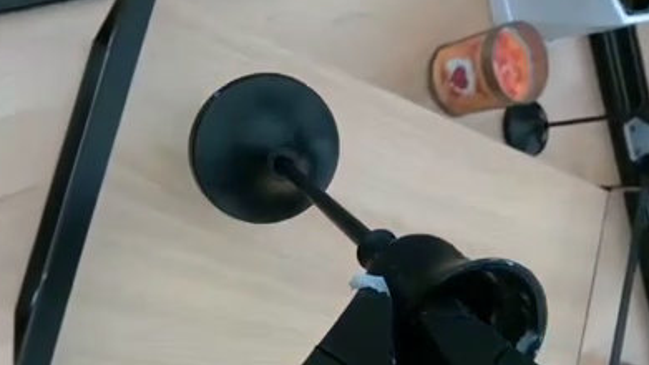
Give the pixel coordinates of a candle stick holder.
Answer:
(266,150)

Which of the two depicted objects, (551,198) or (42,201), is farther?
(551,198)

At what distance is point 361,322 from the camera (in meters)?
0.082

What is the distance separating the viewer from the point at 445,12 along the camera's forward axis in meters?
0.560

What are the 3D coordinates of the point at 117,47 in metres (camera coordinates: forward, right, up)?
(0.239, -0.091, 0.059)

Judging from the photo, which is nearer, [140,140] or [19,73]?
[140,140]

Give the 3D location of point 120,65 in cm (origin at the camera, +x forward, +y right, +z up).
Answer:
(23.8, -8.9, 5.1)

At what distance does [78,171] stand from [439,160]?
0.752 ft

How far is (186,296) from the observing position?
283mm

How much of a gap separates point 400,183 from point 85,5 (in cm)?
26.1

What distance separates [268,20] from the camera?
46.6 cm

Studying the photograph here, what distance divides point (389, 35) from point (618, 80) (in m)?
0.350

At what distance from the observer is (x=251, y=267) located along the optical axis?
0.988 ft

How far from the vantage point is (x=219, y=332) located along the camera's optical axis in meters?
0.292

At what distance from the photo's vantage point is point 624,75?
68.7 centimetres

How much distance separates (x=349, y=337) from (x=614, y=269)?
1.536 ft

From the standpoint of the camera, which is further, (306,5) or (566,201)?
(306,5)

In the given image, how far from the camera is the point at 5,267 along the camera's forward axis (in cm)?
36.7
